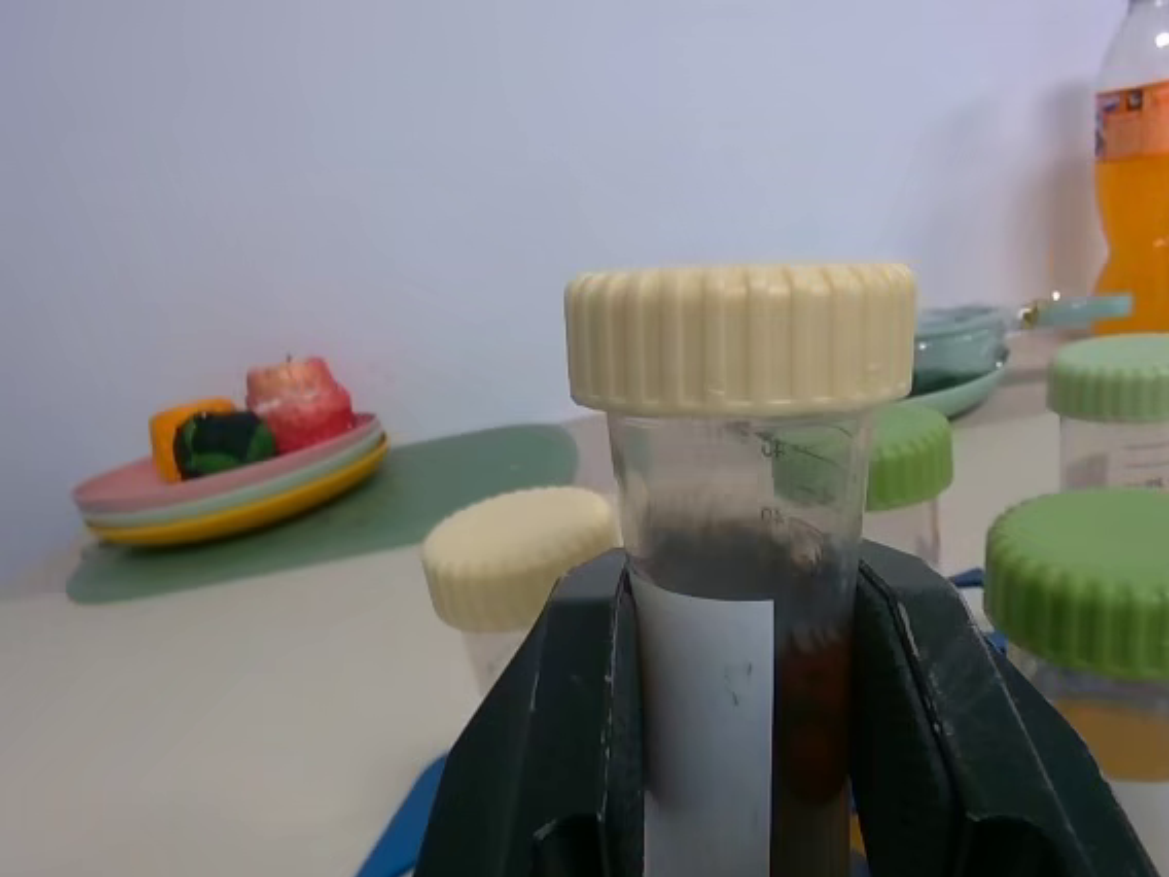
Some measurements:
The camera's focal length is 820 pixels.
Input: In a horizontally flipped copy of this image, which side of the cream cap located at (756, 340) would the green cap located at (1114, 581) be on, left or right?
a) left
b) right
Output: a) left
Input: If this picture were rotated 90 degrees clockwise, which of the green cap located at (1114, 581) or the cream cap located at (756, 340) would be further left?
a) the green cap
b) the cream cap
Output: a) the green cap
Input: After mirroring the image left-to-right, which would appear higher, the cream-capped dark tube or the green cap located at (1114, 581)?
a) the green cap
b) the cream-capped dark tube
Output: b) the cream-capped dark tube
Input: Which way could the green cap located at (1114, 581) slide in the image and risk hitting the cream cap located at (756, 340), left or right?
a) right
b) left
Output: b) left
